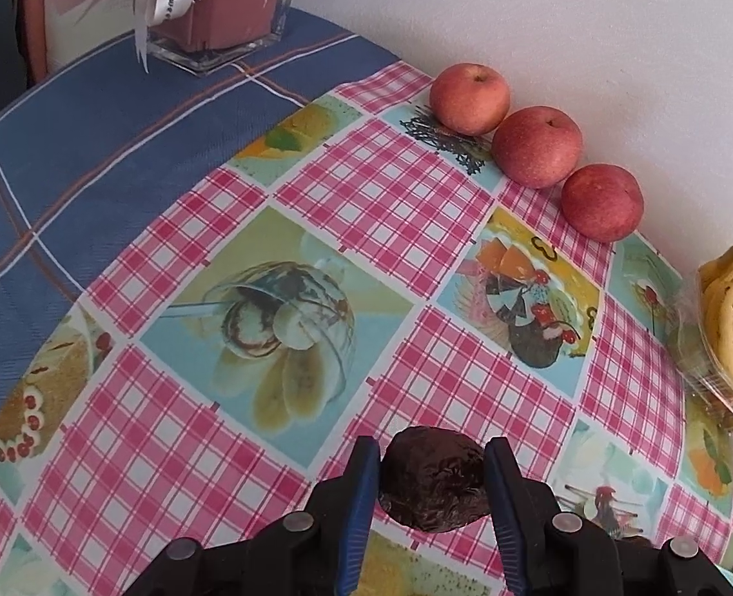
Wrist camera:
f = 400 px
Measured point to point, the checked cloth at 395,192 and the spot at pixel 451,520 are 21.6 cm apart.
Measured from the camera, the checked cloth at 395,192 sits behind the dark wrinkled date at 435,489 by 16.4 cm.
The spot at pixel 475,287 lies at roughly 24.9 cm from the camera.
The distance between the camera and the spot at pixel 461,361 comes out to 22.4 cm.
The spot at pixel 134,222 is farther from the camera than the spot at pixel 303,594 by 15.6 cm.
